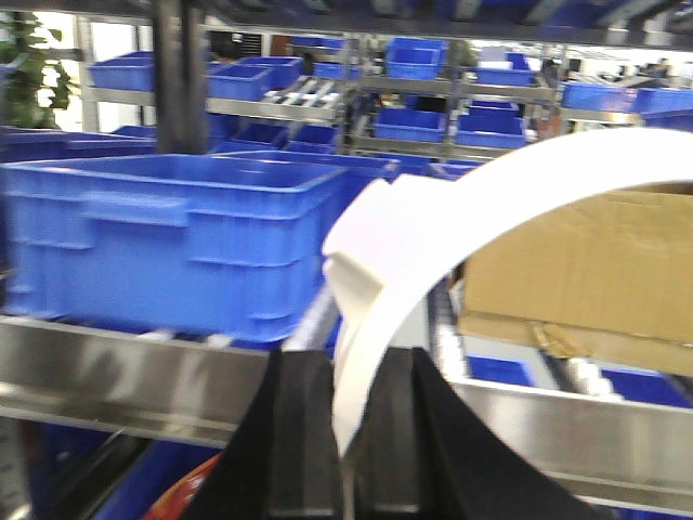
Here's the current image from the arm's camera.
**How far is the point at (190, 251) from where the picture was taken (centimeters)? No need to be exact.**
56 cm, roughly.

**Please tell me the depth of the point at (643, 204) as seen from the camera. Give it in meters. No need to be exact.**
The camera is 0.56 m from the point at (643, 204).

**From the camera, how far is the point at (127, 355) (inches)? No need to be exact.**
The camera is 21 in from the point at (127, 355).

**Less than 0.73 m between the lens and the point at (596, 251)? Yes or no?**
Yes

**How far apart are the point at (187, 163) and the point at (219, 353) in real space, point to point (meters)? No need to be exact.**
They're about 0.50 m apart.

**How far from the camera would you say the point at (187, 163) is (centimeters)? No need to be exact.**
About 94 cm.

